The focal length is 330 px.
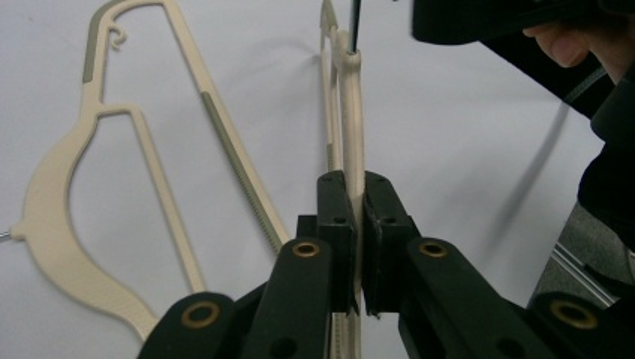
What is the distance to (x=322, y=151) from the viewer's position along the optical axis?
25.6 centimetres

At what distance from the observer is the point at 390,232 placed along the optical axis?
7.8 cm

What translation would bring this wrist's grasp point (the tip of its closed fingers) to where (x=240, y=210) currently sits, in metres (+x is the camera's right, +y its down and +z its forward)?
(-0.059, 0.012, 0.095)

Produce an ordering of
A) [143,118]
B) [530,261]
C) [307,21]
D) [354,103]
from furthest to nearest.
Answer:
1. [307,21]
2. [530,261]
3. [143,118]
4. [354,103]

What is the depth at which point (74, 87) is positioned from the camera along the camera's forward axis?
22.3cm

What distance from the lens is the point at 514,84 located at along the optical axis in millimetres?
403

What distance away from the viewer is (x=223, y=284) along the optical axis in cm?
18.0

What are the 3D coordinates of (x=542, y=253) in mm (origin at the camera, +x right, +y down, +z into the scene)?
(180, 59, 258)

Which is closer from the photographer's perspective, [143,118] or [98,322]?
[98,322]

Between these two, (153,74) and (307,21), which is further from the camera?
(307,21)

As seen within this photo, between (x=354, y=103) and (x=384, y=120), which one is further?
(x=384, y=120)

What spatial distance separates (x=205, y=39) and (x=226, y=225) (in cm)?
18.4

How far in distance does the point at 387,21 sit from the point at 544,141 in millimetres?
229

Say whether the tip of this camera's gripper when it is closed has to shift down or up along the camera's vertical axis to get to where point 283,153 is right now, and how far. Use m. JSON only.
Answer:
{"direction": "up", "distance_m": 0.027}

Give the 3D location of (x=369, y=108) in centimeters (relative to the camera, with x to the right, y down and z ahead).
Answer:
(4.7, -6.6, 30.1)

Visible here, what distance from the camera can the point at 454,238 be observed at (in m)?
0.243

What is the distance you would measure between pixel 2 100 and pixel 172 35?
131 mm

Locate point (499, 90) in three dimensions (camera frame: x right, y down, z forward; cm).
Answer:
(21.6, -10.6, 38.4)

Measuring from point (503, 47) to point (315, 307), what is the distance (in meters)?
0.518

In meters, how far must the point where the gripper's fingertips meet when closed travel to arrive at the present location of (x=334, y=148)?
0.151

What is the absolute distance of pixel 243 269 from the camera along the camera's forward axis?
188mm

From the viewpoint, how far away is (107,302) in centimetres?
15.9

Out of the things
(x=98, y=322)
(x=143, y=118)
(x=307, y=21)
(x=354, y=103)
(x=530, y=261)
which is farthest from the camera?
(x=307, y=21)

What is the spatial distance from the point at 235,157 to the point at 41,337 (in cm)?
13.6

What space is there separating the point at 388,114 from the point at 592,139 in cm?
26.5

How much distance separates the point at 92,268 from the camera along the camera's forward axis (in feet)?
0.543

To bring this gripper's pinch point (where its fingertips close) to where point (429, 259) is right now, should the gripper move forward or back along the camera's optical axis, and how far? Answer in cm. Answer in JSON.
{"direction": "back", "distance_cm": 4.4}
